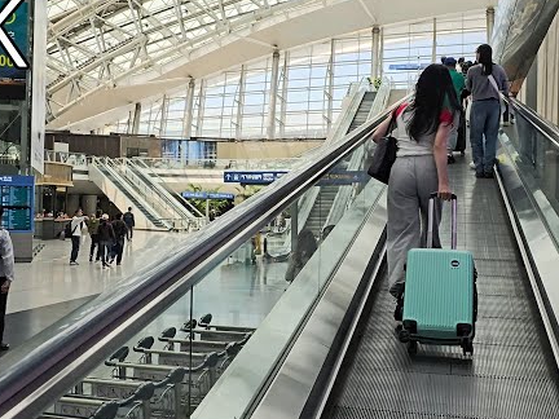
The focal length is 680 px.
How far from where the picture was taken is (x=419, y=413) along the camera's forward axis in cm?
294

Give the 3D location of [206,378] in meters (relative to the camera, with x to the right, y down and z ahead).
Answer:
(-0.31, 0.70, 2.88)

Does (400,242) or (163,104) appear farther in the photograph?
(163,104)

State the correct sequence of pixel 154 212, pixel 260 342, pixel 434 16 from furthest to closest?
1. pixel 434 16
2. pixel 154 212
3. pixel 260 342

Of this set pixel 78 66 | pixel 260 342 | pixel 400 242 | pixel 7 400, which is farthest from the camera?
pixel 78 66

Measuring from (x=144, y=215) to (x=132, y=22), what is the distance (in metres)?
23.7

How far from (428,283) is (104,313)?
201 centimetres

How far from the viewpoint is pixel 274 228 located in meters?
3.56

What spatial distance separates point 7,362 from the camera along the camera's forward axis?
1588mm

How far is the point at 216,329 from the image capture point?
2977 millimetres

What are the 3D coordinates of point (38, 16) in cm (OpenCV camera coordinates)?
(-756, -606, 2118)

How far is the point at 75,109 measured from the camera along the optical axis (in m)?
57.9

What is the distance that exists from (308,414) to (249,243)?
0.77 metres

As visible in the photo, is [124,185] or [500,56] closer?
[500,56]

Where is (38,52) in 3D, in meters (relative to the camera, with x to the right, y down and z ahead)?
(-7.40, -4.82, 20.77)

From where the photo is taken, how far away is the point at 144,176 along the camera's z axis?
3864 cm

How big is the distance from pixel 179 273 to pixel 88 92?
5614cm

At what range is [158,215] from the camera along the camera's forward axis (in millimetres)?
34665

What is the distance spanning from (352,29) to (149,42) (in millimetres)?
16957

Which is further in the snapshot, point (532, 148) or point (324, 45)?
point (324, 45)

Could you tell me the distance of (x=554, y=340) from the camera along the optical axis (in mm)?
3547

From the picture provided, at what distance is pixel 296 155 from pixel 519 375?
144 feet

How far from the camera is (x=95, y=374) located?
198cm
